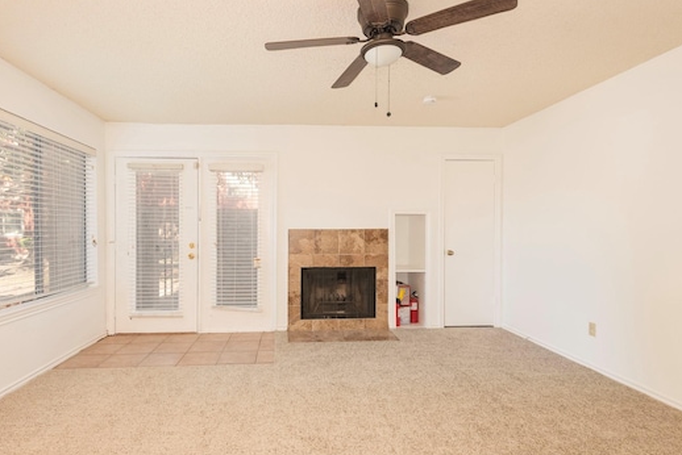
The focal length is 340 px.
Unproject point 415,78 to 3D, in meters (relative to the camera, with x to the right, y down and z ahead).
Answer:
(0.59, -1.24, 2.91)

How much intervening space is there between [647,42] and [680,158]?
0.82 metres

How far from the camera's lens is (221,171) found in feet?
12.9

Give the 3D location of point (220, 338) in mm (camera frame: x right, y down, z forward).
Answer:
(-1396, 1273, 3710)

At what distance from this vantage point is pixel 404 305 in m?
4.37

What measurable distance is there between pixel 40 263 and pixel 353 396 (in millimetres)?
2864

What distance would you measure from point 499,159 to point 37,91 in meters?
4.87

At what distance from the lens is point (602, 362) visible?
308 cm

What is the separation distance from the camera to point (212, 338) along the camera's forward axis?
12.1ft

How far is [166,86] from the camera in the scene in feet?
9.34

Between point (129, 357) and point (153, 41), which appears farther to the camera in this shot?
point (129, 357)

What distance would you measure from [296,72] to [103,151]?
265 centimetres

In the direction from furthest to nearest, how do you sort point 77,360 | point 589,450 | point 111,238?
point 111,238
point 77,360
point 589,450

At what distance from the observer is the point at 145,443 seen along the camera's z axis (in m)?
1.83

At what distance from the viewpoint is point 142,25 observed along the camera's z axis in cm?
199

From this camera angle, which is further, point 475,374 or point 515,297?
point 515,297

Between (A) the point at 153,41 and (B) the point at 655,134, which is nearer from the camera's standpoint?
(A) the point at 153,41

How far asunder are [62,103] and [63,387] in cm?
254

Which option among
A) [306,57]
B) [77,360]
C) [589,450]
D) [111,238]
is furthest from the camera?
[111,238]

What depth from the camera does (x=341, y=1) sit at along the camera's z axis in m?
1.89

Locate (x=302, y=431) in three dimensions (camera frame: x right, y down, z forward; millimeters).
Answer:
(-251, 1255, 2024)

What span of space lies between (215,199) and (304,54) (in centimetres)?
216

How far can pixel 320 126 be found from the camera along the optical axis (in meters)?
4.15
